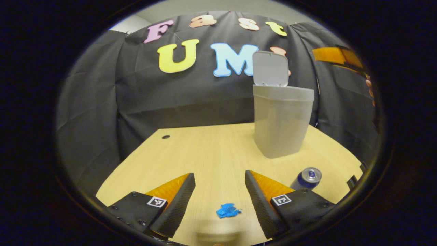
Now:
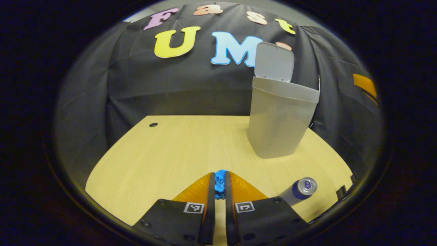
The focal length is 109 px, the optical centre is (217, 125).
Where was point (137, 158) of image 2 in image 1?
[153, 166]
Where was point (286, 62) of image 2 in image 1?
[281, 67]
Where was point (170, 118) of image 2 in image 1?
[181, 129]
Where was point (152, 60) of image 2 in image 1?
[158, 76]
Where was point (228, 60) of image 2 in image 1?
[229, 71]
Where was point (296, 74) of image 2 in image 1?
[294, 76]
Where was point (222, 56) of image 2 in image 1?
[223, 68]
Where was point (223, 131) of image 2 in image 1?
[232, 138]
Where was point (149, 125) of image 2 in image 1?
[162, 138]
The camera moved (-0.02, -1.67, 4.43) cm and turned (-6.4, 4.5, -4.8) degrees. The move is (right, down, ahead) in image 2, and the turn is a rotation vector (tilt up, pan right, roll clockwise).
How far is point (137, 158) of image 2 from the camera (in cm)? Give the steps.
Same point in image 1: (153, 166)
Lens distortion: too large to triangulate
Estimated depth ≈ 31.3 cm
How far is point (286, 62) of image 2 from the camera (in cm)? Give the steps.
Same point in image 1: (281, 67)
Lens distortion: too large to triangulate
Estimated depth ≈ 37.3 cm
